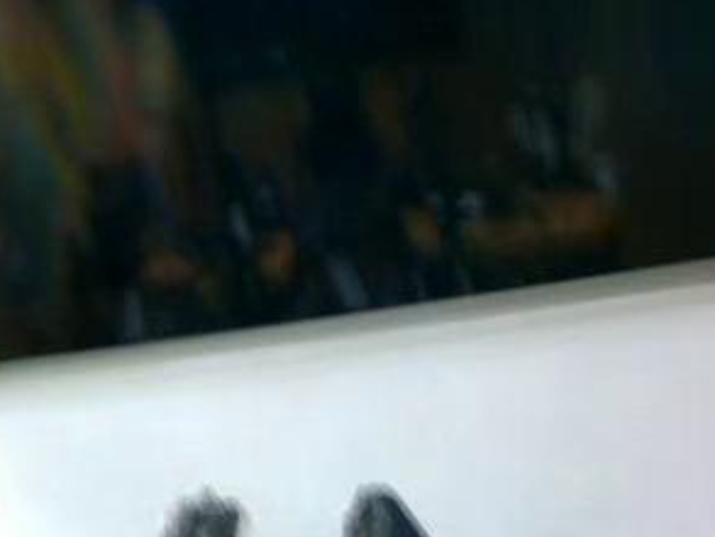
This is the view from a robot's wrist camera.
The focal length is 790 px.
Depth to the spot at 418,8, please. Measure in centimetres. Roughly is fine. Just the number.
77
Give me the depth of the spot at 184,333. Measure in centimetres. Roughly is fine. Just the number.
83
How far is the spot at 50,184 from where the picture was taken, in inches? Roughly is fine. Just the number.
32
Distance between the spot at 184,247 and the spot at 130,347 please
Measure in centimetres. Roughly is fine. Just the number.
12
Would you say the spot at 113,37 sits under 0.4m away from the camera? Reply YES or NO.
NO
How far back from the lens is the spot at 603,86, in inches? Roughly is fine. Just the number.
31
